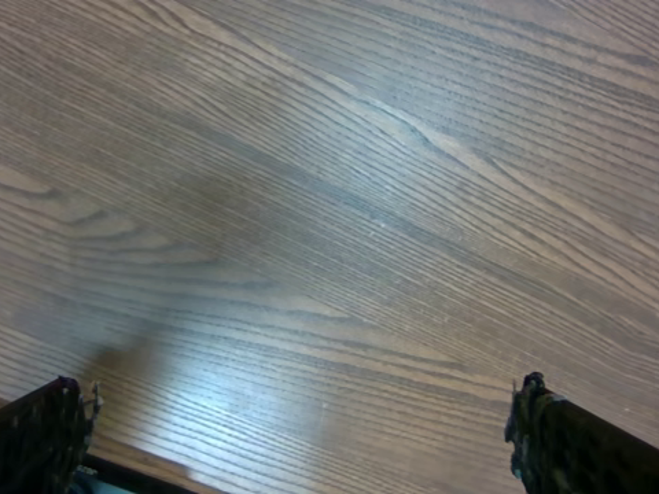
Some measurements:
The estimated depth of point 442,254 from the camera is 14.6 in.
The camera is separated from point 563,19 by 13.5 in.
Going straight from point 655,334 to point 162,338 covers 16.8 in.
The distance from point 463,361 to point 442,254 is 3.9 in.
